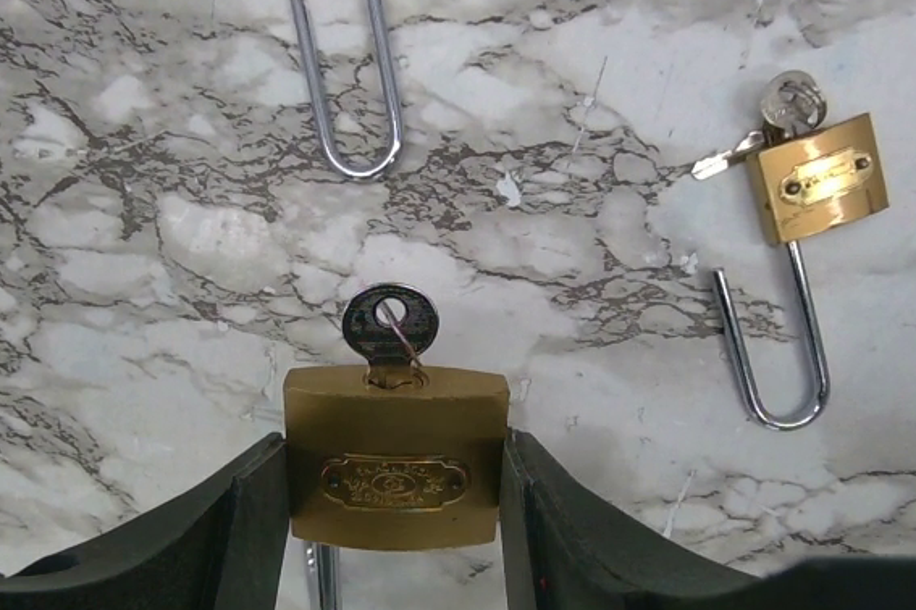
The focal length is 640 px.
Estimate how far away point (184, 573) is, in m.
0.075
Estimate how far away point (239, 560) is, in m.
0.100
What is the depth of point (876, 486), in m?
0.188
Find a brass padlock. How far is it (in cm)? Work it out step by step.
Position in the image: (396, 439)
Edge pixels: (396, 284), (396, 549)
Size in the image = 549 - 284 = 265 px
Physical size ≈ 5.8 cm
Distance = focal length · physical size / size in the image = 640 · 5.8 / 265 = 14.0 cm
